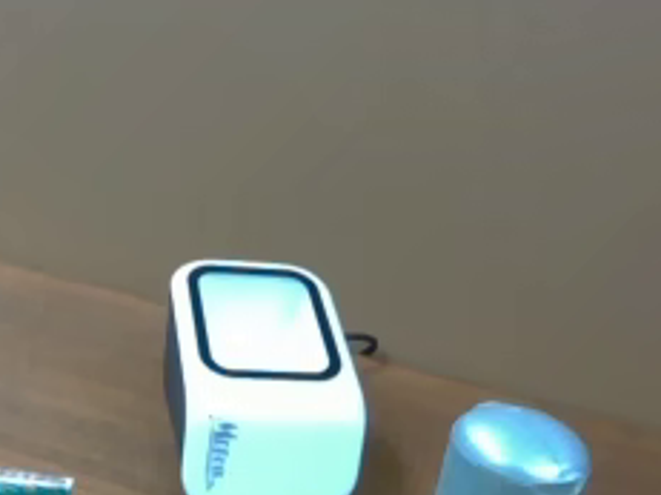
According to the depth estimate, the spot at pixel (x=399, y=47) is 0.594 metres from the camera.
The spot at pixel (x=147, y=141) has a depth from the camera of 0.646 metres.
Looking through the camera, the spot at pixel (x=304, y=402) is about 0.441 metres away.
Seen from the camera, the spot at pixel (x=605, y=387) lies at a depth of 0.624 metres.
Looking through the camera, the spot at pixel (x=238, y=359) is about 0.451 metres away.
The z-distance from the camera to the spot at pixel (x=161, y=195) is 0.654 metres.
